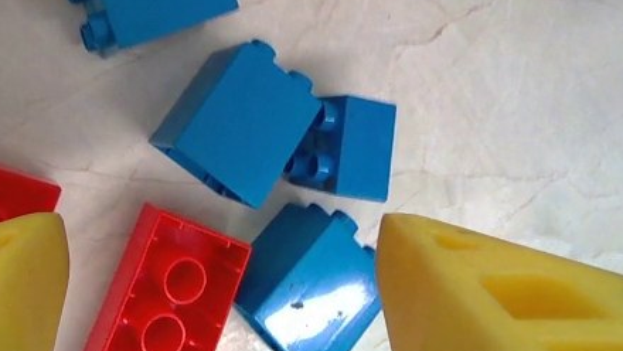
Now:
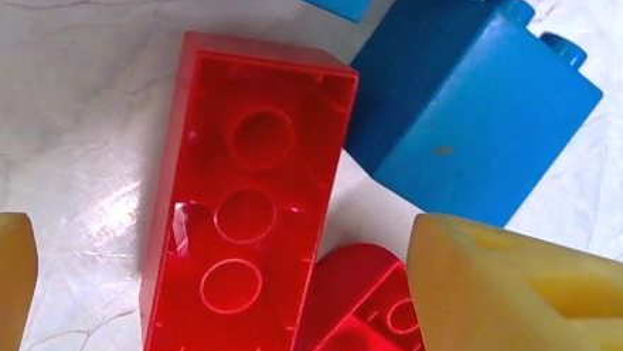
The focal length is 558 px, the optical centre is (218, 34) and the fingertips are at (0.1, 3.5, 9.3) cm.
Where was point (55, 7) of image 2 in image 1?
[65, 169]
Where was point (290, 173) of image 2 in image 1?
[197, 313]
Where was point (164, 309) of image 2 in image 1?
out of view
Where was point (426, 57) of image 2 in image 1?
[292, 244]
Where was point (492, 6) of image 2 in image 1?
[331, 216]
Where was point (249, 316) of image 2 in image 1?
out of view
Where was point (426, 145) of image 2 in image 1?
[287, 300]
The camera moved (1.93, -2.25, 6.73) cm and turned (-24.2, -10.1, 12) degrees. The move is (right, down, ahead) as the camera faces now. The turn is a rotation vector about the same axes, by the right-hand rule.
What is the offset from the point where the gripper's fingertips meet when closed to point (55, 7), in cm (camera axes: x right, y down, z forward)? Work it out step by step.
Same point in image 1: (65, 169)
Lens distortion: small
Without the rotation = (65, 169) rotated by (24.2, 10.1, -12) degrees = (175, -52)
Parallax in x = 175 - 55 = 120 px
Pixels from centre = 175 - 218 = -43 px
Depth = (focal length * move right - pixels from centre * move ahead) / parallax = (558 * 1.93 - (-43) * 6.73) / 120 = (1076.94 - (-289.39)) / 120 = 1366.33 / 120 = 11.4 cm
Right of the camera = (x - centre x) * depth / focal length = (55 - 218) * 11.4 / 558 = -3.3 cm
Down from the camera = (y - centre y) * depth / focal length = (7 - 34) * 11.4 / 558 = -0.6 cm
From the fingertips = (right, down, depth) - fingertips = (-3.3, -0.6, 11.4) - (0.1, 3.5, 9.3) = (-3.4, -4.1, 2.1) cm
Would closing now pinch that exact spot? no
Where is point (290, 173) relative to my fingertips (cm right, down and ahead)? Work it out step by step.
Same point in image 1: (197, 313)
Lens distortion: small
Without the rotation = (197, 313) rotated by (24.2, 10.1, -12) degrees = (324, 49)
Parallax in y = 49 - 173 = -124 px
Pixels from centre = 49 - 34 = 15 px
Depth = (focal length * move down - pixels from centre * move ahead) / parallax = (558 * (-2.25) - 15 * 6.73) / (-124) = (-1255.5 - 100.95) / (-124) = -1356.45 / (-124) = 10.9 cm
Right of the camera = (x - centre x) * depth / focal length = (290 - 218) * 10.9 / 558 = 1.4 cm
Down from the camera = (y - centre y) * depth / focal length = (173 - 34) * 10.9 / 558 = 2.7 cm
From the fingertips = (right, down, depth) - fingertips = (1.4, 2.7, 10.9) - (0.1, 3.5, 9.3) = (1.3, -0.8, 1.6) cm
Would closing now pinch that exact spot? no
